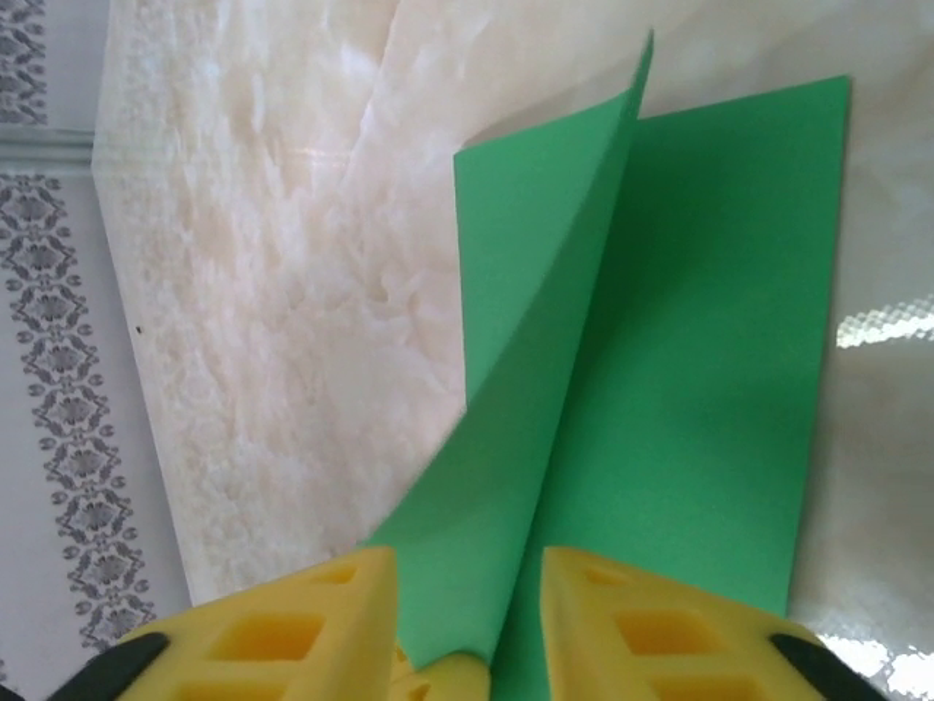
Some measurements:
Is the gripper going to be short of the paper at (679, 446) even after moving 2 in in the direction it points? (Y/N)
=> N
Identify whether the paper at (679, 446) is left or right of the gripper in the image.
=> Right
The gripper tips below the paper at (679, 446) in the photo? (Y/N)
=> Y
